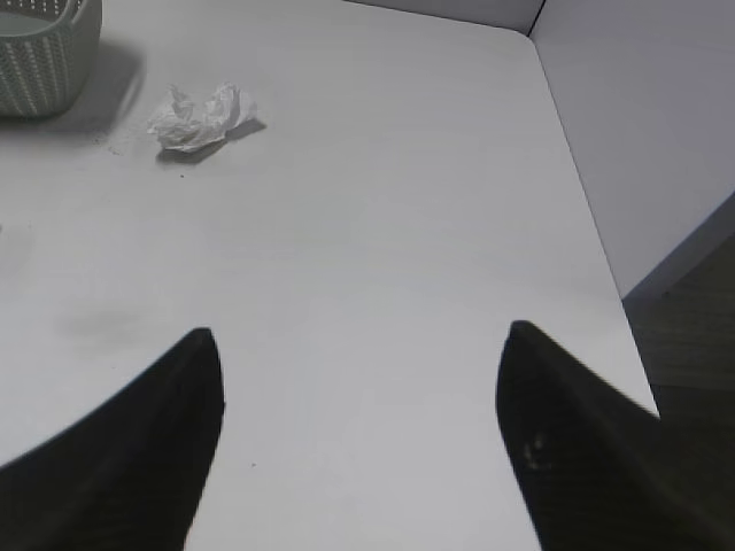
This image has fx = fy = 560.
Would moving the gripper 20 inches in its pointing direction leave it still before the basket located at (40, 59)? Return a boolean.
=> false
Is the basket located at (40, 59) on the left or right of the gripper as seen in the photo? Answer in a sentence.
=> The side of the gripper that the basket located at (40, 59) is on is the left.
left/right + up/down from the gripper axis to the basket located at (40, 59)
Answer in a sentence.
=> The gripper should go 9.0 inches to the left and 1.2 inches up.
